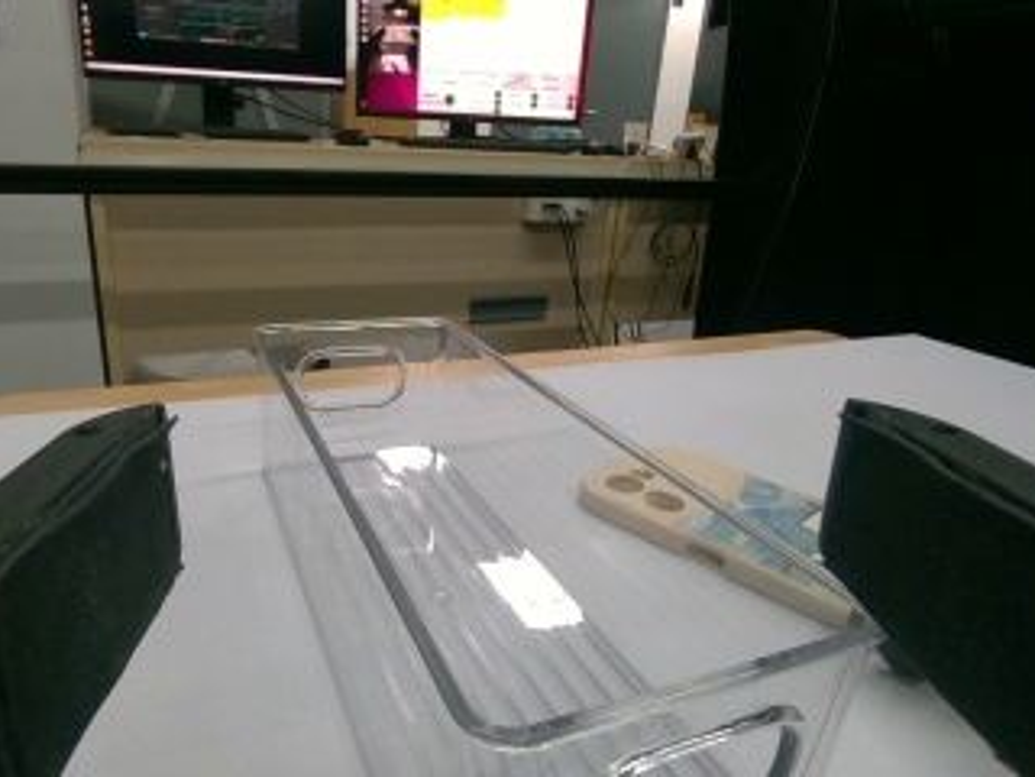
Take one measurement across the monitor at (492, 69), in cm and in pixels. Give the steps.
Physical span ≈ 62.3 cm
Endpoints: (357, 69), (587, 69)
Apparent span = 587 - 357 = 230 px
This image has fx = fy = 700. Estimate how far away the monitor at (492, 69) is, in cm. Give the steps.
Distance from the camera = focal length × physical span / apparent span = 700 × 62.3 / 230 = 189.6 cm
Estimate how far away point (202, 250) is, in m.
1.414
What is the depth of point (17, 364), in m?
1.323
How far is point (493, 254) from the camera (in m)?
1.650
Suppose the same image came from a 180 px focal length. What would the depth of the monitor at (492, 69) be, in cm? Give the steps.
Distance from the camera = focal length × physical span / apparent span = 180 × 62.3 / 230 = 48.8 cm
